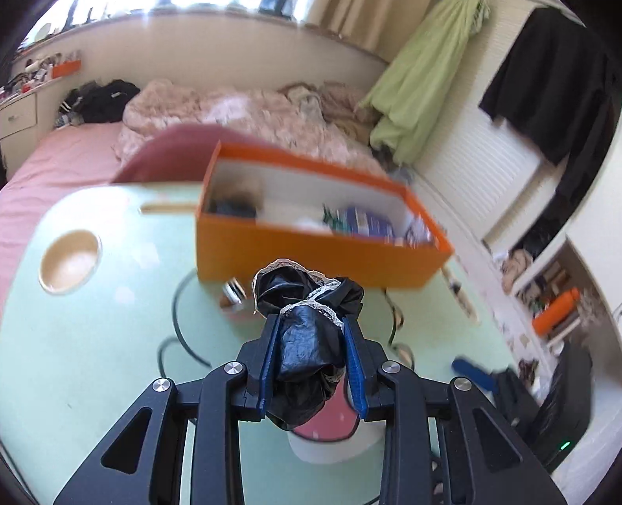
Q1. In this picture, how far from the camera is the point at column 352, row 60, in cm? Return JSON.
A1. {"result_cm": 102.3}

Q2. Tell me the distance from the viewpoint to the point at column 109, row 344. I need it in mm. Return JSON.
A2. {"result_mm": 112}

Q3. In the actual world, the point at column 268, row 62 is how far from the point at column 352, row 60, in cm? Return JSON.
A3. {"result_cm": 46.3}

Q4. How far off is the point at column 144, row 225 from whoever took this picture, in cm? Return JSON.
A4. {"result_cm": 19.1}

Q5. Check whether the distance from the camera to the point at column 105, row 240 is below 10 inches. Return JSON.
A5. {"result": true}

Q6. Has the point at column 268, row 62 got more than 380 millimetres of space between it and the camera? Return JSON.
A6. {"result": true}

